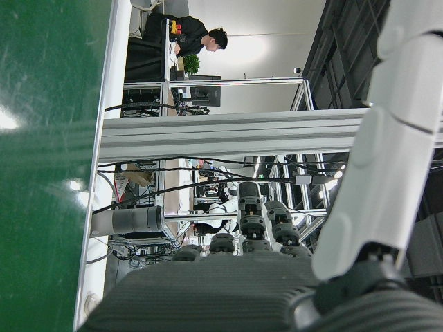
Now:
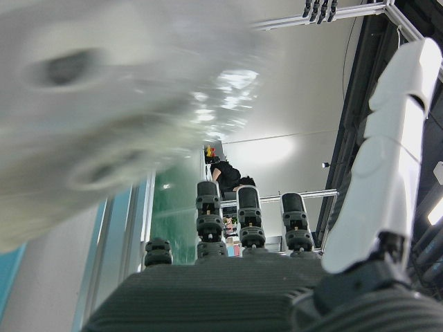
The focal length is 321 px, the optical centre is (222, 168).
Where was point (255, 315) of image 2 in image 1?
on the gripper
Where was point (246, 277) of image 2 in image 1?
on the gripper
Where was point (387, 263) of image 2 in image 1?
on the gripper
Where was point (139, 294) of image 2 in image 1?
on the gripper
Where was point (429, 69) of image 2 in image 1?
out of view
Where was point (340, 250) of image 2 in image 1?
on the gripper
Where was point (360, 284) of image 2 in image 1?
on the gripper
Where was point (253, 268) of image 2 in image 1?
on the gripper
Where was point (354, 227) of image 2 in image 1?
on the gripper
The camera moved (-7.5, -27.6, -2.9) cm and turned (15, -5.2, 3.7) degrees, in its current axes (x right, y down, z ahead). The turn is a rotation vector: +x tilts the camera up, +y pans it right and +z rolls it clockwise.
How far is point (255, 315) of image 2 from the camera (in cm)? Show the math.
In image 1: it moves with the camera, so can't triangulate
Depth ~ 7.2 cm
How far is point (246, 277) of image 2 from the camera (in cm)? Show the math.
In image 1: it moves with the camera, so can't triangulate
Depth ~ 8.6 cm
